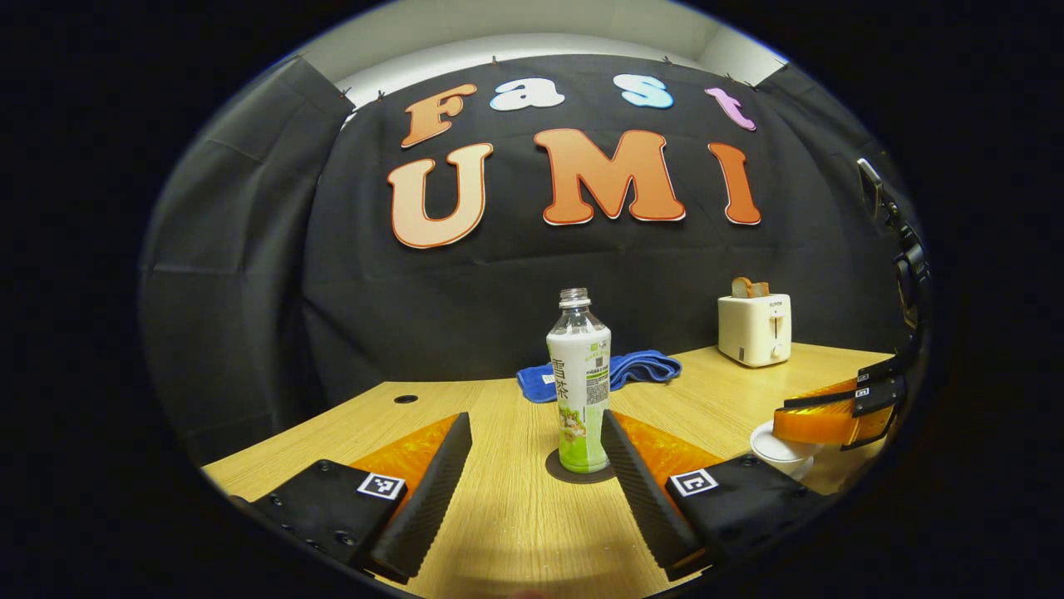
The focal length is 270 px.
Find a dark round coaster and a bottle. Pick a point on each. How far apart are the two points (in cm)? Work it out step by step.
Dark round coaster: at (555, 468), depth ≈ 25.8 cm
Bottle: at (578, 338), depth ≈ 23.1 cm
Difference across the image ≈ 18.7 cm
Depth difference = 25.8 - 23.1 = 2.7 cm
Straight-line distance = √(difference across the image² + depth difference²) = √(18.7² + 2.7²) = 18.9 cm
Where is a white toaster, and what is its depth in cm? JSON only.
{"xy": [751, 317], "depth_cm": 42.8}
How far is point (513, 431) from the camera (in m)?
0.372
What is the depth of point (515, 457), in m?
0.294
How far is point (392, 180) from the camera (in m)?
0.613
